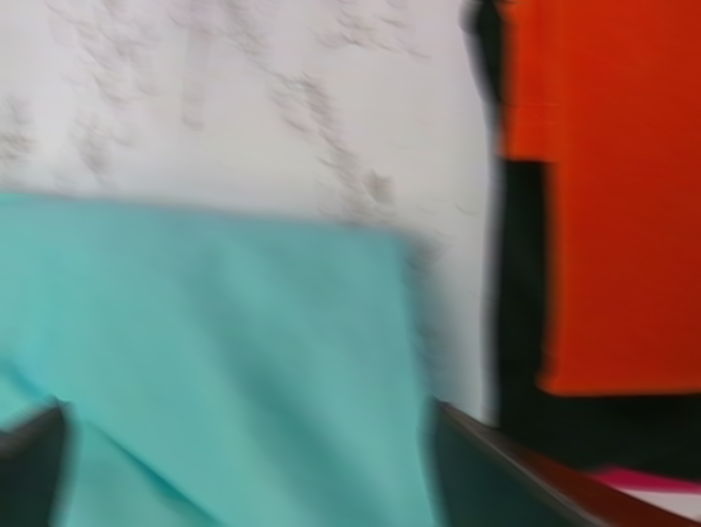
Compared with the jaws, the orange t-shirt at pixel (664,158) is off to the right.
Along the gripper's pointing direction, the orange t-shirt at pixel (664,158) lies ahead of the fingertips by 7.1 centimeters.
